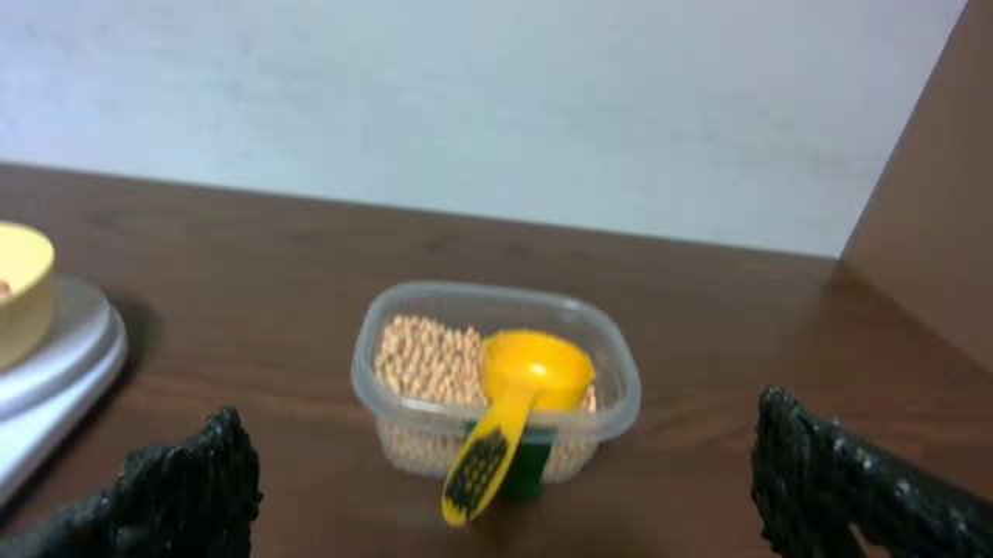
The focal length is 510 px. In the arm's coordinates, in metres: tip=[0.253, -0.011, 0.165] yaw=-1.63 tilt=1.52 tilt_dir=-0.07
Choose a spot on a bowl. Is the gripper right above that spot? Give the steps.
Bowl: pixel (25, 247)
Where the gripper would land: below the image
Offset right in the image ≈ -0.269 m
Offset up in the image ≈ 0.202 m
Image right, in the arm's axes = (cos(yaw), sin(yaw)) = (cos(-1.63), sin(-1.63)) = (-0.059, -0.998)
Image up, in the arm's axes = (-sin(yaw), cos(yaw)) = (0.998, -0.059)
Move = offset right × image right + offset up × image up = -0.269 × (-0.059, -0.998) + 0.202 × (0.998, -0.059) = (0.217, 0.257) m
New position = tip + move = (0.253, -0.011) + (0.217, 0.257) = (0.470, 0.246) m
Distance to move = √(0.217² + 0.257²) = 0.336 m
Lined up (within 0.02 m)? 0.336 ≥ 0.02, so no
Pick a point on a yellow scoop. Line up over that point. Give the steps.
Yellow scoop: pixel (522, 392)
Where the gripper would land: below the image
Offset right in the image ≈ 0.029 m
Offset up in the image ≈ 0.132 m
Image right, in the arm's axes = (cos(yaw), sin(yaw)) = (cos(-1.63), sin(-1.63)) = (-0.059, -0.998)
Image up, in the arm's axes = (-sin(yaw), cos(yaw)) = (0.998, -0.059)
Move = offset right × image right + offset up × image up = 0.029 × (-0.059, -0.998) + 0.132 × (0.998, -0.059) = (0.130, -0.037) m
New position = tip + move = (0.253, -0.011) + (0.130, -0.037) = (0.383, -0.048) m
Distance to move = √(0.130² + (-0.037)²) = 0.135 m
Already lined up (within 0.02 m)? 0.135 ≥ 0.02, so no
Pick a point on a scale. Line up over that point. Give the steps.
Scale: pixel (53, 385)
Where the gripper would land: below the image
Offset right in the image ≈ -0.220 m
Offset up in the image ≈ 0.142 m
Image right, in the arm's axes = (cos(yaw), sin(yaw)) = (cos(-1.63), sin(-1.63)) = (-0.059, -0.998)
Image up, in the arm's axes = (-sin(yaw), cos(yaw)) = (0.998, -0.059)
Move = offset right × image right + offset up × image up = -0.220 × (-0.059, -0.998) + 0.142 × (0.998, -0.059) = (0.155, 0.211) m
New position = tip + move = (0.253, -0.011) + (0.155, 0.211) = (0.408, 0.200) m
Distance to move = √(0.155² + 0.211²) = 0.262 m
Already lined up (within 0.02 m)? 0.262 ≥ 0.02, so no
